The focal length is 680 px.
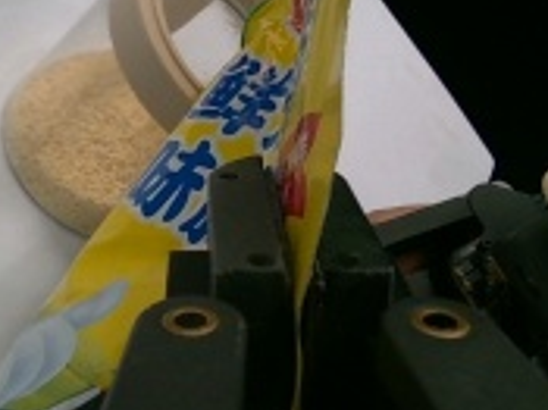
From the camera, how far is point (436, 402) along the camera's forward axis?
0.063m

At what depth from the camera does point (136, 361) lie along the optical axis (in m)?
0.068

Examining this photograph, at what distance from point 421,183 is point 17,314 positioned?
0.998 feet

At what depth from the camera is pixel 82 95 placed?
0.733 ft

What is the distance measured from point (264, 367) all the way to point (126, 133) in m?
0.156

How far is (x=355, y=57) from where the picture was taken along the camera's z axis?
0.461 metres

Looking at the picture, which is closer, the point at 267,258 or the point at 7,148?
the point at 267,258

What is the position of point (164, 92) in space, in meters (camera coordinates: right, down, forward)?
(-0.032, -0.033, 0.196)

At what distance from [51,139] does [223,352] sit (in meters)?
0.187

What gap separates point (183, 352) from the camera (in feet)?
0.227

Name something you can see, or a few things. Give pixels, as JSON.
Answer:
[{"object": "clear jar", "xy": [95, 120]}, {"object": "yellow bag", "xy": [277, 114]}]

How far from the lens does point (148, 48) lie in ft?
0.636

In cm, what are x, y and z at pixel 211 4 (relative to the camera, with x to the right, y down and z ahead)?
(-2.2, -7.0, 23.7)

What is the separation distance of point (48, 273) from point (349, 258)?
18.4cm

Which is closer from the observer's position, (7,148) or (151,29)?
(151,29)

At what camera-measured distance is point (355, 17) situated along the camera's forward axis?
0.482m

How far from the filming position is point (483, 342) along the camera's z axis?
7.2 centimetres

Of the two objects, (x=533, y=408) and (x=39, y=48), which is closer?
(x=533, y=408)
